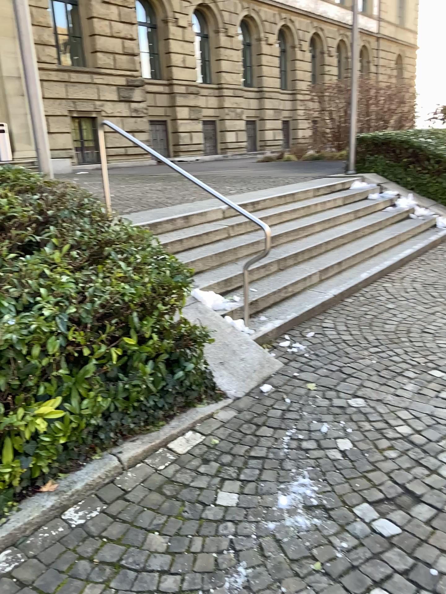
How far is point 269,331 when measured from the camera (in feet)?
13.5

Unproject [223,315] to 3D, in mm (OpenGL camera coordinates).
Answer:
(8, -203, -3971)

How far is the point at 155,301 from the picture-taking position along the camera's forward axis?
292 cm

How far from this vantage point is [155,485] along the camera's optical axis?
243cm

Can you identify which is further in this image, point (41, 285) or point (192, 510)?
point (41, 285)

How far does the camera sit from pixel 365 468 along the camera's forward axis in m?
2.47

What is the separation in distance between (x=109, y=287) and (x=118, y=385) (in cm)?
52

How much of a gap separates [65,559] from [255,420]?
1.32 m

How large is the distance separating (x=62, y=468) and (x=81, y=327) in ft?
2.32

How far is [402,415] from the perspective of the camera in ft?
9.61

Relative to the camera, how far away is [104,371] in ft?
8.46

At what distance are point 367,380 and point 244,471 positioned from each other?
128 cm

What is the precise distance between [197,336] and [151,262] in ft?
1.79

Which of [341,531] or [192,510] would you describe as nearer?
[341,531]

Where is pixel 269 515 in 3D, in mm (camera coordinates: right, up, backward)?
(212, -1005, -2197)

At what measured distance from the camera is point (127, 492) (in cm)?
239

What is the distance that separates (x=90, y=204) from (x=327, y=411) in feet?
6.95

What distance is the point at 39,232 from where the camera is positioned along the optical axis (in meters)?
3.05

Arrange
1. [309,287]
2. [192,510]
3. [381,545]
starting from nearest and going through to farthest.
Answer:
1. [381,545]
2. [192,510]
3. [309,287]

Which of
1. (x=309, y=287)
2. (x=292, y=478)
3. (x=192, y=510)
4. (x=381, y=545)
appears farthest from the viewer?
(x=309, y=287)

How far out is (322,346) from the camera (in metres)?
3.96

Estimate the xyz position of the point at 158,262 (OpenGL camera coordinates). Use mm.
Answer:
(-406, 179, -3115)
